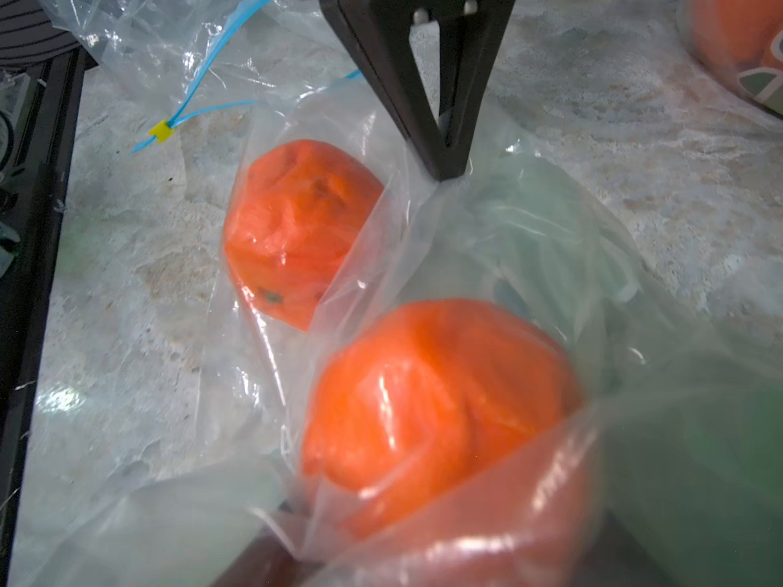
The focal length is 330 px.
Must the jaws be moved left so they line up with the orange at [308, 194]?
yes
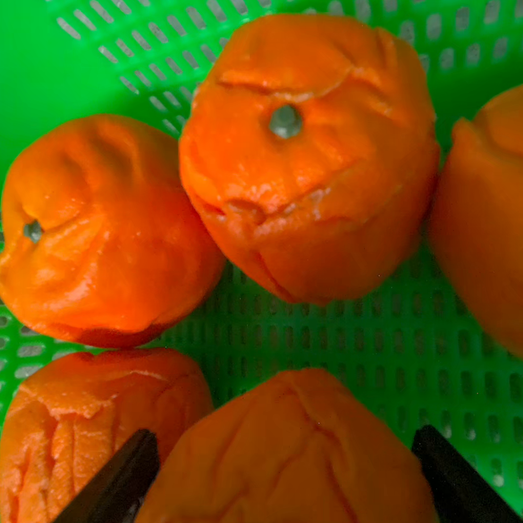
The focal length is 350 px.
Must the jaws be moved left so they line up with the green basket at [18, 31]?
yes
